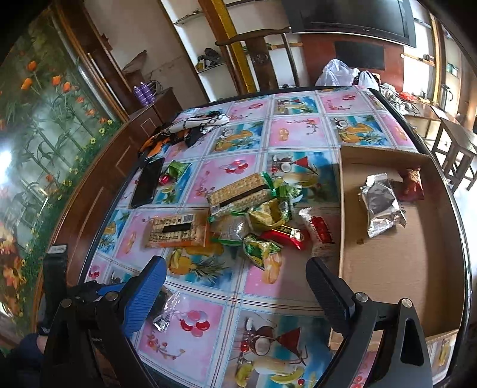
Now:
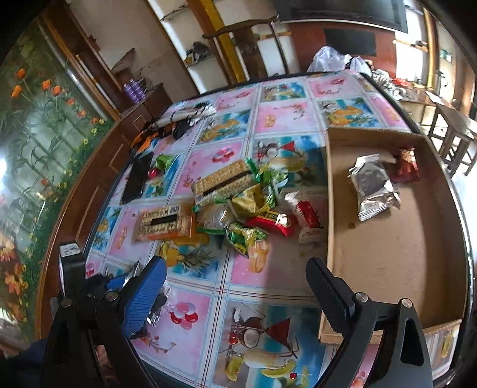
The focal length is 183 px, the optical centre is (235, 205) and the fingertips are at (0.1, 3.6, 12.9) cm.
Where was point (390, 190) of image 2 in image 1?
[397, 209]
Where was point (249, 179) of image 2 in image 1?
[265, 193]
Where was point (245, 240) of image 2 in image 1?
[262, 252]
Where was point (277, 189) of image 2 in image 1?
[292, 204]
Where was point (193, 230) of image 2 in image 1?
[207, 240]
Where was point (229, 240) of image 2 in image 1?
[246, 252]
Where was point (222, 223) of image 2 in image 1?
[239, 235]
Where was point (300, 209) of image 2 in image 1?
[313, 225]
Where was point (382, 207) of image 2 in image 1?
[389, 225]
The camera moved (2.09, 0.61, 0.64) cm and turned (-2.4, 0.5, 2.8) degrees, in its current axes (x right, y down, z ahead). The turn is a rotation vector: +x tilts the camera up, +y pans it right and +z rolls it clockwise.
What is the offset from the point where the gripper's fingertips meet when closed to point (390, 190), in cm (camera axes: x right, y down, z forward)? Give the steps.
Same point in image 1: (397, 209)
Lens distortion: too large to triangulate
Estimated depth ≈ 17.3 cm
Right of the camera ≈ 20.0 cm
Down from the camera ≈ -2.0 cm
Offset = (right, down, depth) - fingertips = (20.0, -2.0, 17.3) - (0.1, 3.6, 12.9) = (19.9, -5.6, 4.4) cm
Is that point where the fingertips would close? no
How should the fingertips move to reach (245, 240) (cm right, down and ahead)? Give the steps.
Same point in image 1: (262, 252)
Lens distortion: small
Corrected for the turn = (262, 252) rotated by (2.4, -0.5, -2.8) degrees = (262, 243)
Disparity in x = 262 - 245 = 17 px
Pixels from centre = 262 - 235 = 27 px
Depth = (focal length · move right - pixels from centre · move ahead) / disparity = (183 · 2.09 - 27 · 0.64) / 17 = (382.47 - 17.28) / 17 = 365.19 / 17 = 21.5 cm
Right of the camera = (x - centre x) · depth / focal length = (245 - 235) · 21.5 / 183 = 1.2 cm
Down from the camera = (y - centre y) · depth / focal length = (240 - 205) · 21.5 / 183 = 4.1 cm
Offset = (right, down, depth) - fingertips = (1.2, 4.1, 21.5) - (0.1, 3.6, 12.9) = (1.1, 0.5, 8.6) cm
Is that point where the fingertips would close? no
